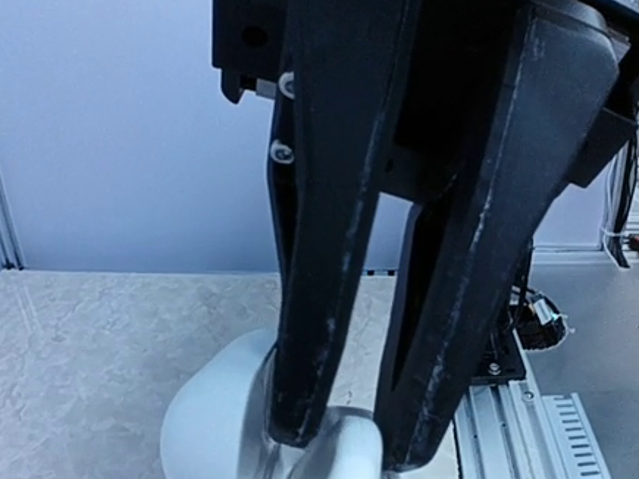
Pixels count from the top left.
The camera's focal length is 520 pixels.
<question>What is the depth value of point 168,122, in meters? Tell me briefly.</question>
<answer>The range from the camera to point 168,122 is 0.727 m.</answer>
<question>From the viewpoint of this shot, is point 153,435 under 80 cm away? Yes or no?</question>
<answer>Yes.</answer>
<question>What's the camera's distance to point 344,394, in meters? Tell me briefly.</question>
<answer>In camera coordinates, point 344,394 has a depth of 0.488 m.</answer>
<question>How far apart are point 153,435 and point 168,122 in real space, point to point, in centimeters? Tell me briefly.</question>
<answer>The straight-line distance between point 153,435 and point 168,122 is 45.7 cm.</answer>
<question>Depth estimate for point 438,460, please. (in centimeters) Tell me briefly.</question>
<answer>From the viewpoint of this photo, point 438,460 is 40.2 cm away.</answer>
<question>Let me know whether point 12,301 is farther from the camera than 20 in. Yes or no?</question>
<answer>Yes.</answer>
